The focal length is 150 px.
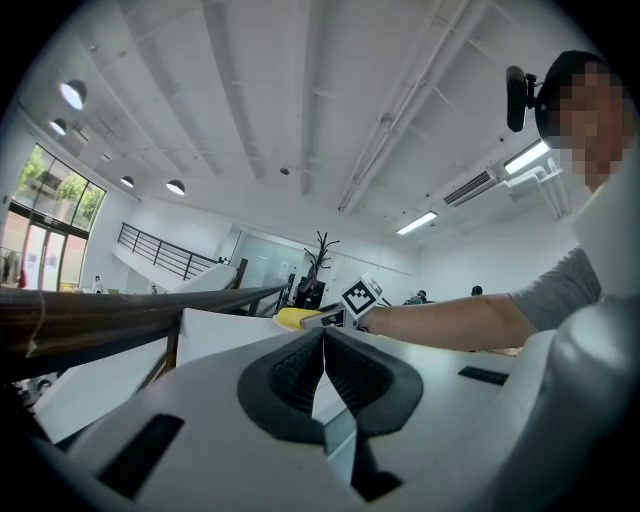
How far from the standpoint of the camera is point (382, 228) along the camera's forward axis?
434.5 cm

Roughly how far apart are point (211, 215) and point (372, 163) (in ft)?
14.722

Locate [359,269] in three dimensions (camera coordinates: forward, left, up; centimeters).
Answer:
(419.4, -107.7, -44.1)

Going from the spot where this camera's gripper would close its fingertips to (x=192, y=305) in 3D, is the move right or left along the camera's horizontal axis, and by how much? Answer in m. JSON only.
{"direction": "left", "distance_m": 0.325}

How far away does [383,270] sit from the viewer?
4.198m

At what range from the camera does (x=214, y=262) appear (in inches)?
147.61

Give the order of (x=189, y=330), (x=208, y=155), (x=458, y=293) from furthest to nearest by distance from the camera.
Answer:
(x=208, y=155), (x=458, y=293), (x=189, y=330)

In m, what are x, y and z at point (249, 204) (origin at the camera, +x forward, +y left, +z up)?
(4.099, 2.126, 1.466)

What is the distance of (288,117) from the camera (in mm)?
2038

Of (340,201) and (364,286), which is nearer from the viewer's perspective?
(364,286)

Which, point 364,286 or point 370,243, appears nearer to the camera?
point 364,286

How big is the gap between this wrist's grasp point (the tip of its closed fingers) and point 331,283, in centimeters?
422.8

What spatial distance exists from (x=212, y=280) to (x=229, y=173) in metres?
3.460

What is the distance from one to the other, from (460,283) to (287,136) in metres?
4.805

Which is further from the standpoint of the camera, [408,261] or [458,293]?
[408,261]

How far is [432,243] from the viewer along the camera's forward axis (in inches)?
152.12

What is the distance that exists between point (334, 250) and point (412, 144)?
3034 mm

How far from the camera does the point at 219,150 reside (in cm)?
298.4

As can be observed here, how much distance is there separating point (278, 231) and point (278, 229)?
60 millimetres

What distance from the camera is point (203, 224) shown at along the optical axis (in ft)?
12.524

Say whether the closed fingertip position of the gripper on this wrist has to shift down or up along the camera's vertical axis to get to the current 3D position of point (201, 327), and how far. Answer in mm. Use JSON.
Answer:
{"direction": "down", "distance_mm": 82}

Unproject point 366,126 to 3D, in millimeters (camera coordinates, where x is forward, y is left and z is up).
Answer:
(1878, -697, 1981)

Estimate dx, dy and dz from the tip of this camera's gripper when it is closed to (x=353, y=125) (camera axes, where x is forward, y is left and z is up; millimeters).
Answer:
(1817, -495, 2080)

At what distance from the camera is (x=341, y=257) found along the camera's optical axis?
4232mm

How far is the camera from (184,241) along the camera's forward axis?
11.940 feet

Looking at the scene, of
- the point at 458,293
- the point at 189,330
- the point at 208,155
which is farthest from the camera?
the point at 208,155

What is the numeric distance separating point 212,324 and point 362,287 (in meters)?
0.314
